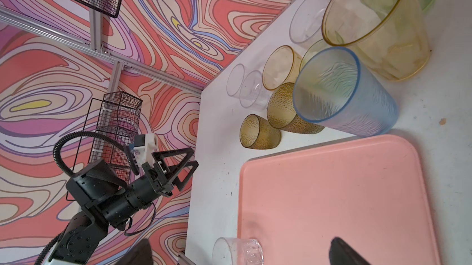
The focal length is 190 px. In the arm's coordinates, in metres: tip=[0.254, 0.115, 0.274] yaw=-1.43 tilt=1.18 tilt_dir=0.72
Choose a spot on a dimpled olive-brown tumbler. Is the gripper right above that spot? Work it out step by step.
Dimpled olive-brown tumbler: at (260, 136)
Going straight down, the gripper lands at: (405, 240)
Error right in the image ~ -0.178 m
Error up in the image ~ 0.181 m
Image right, in the arm's axes = (cos(yaw), sin(yaw)) = (cos(-1.43), sin(-1.43)) = (0.140, -0.990)
Image up, in the arm's axes = (-sin(yaw), cos(yaw)) = (0.990, 0.140)
Move = error right * image right + error up * image up = -0.178 * (0.140, -0.990) + 0.181 * (0.990, 0.140) = (0.154, 0.202) m
Goal = tip + move = (0.254, 0.115) + (0.154, 0.202) = (0.408, 0.317) m
Length of the move = sqrt(0.154**2 + 0.202**2) = 0.254 m
Lined up (within 0.02 m)? 0.254 >= 0.02, so no
